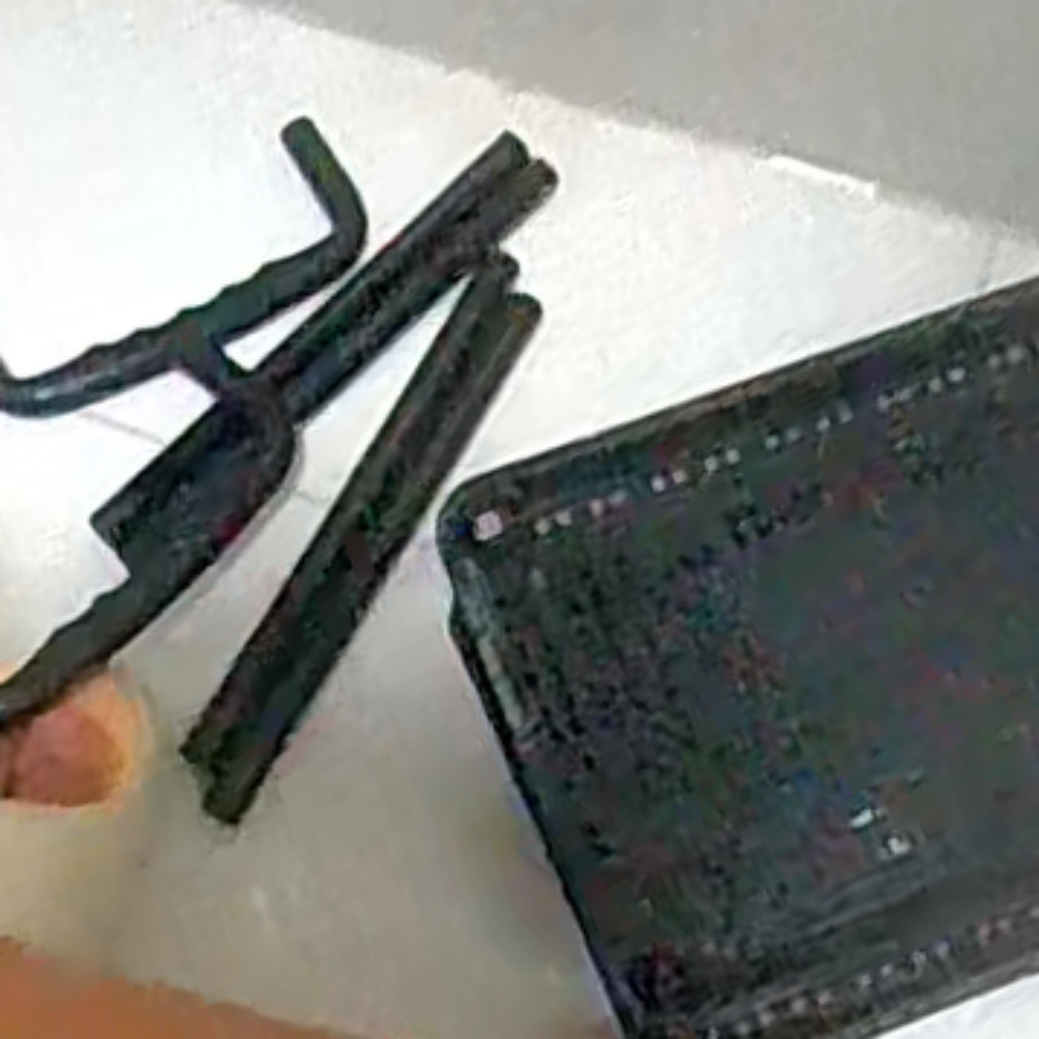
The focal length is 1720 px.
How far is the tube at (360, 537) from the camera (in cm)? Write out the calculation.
Opposite edges: (516, 287), (201, 801)
True size ≈ 25.6 cm
Size in the image = sqrt((516 - 201)^2 + (801 - 287)^2) = 603 px
Distance = focal length * true size / size in the image = 1720 * 25.6 / 603 = 73.0 cm
